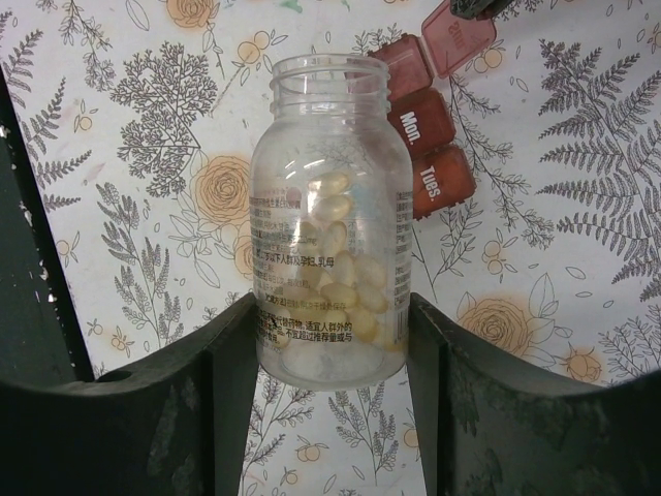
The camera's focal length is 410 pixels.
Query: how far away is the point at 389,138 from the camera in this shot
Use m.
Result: 0.116 metres
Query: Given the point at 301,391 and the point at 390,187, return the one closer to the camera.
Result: The point at 390,187
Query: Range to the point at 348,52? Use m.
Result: 0.223 metres
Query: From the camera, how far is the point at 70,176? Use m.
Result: 0.232 metres
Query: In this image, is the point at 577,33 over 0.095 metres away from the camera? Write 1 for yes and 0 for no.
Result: 1
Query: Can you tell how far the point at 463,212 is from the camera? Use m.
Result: 0.228 metres
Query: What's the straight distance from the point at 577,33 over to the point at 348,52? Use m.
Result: 0.126 metres
